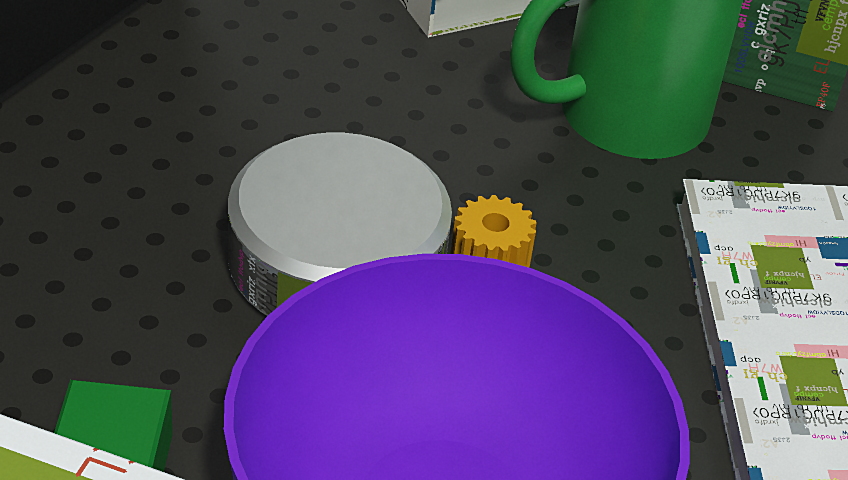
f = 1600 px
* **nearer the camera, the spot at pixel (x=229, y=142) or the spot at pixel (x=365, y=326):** spot at pixel (x=365, y=326)
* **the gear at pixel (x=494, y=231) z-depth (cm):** 64
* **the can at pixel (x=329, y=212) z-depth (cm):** 60
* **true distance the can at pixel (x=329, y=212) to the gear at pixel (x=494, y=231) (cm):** 7
